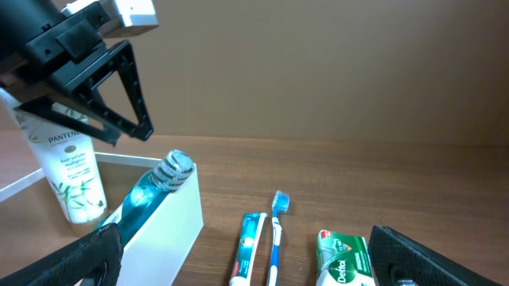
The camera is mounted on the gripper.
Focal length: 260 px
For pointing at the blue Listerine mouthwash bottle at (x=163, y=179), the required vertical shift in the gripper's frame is down.
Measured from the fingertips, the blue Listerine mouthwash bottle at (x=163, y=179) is 7.0 inches away.
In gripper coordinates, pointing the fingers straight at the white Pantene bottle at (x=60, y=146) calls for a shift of 8.7 inches to the left and 2.2 inches down.
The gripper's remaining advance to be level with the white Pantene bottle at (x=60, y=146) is 7.5 inches.
